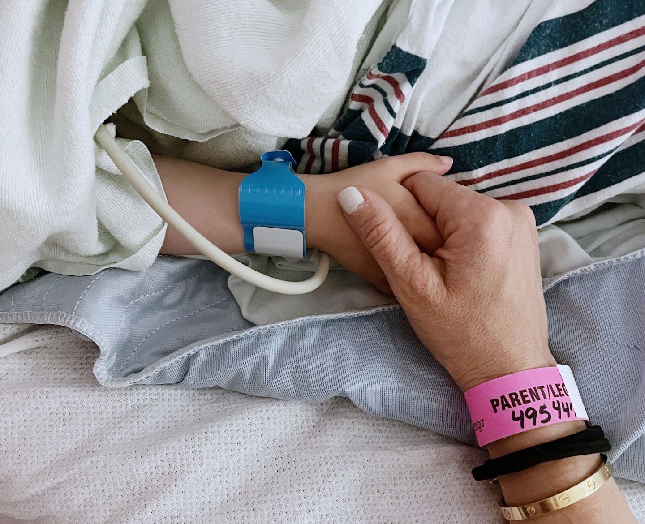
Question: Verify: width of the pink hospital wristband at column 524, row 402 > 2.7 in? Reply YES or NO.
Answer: NO.

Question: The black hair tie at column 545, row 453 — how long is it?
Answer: Approx. 2.5 in.

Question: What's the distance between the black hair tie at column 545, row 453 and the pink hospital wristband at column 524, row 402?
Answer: Approx. 1.0 in.

